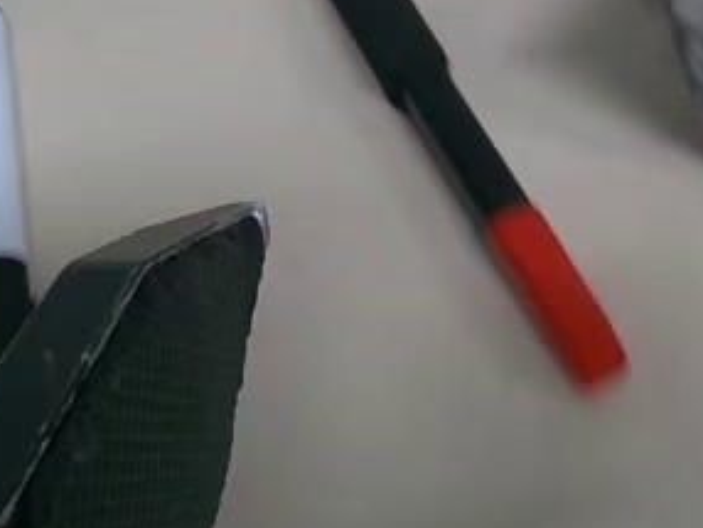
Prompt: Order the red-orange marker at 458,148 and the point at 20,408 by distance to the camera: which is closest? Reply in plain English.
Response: the point at 20,408

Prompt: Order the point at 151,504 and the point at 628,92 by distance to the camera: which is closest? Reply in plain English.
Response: the point at 151,504

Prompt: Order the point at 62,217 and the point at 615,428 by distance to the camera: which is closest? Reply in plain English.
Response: the point at 615,428

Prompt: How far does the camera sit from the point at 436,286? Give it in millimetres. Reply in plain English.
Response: Around 170 mm.

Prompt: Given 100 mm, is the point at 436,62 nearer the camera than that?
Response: no

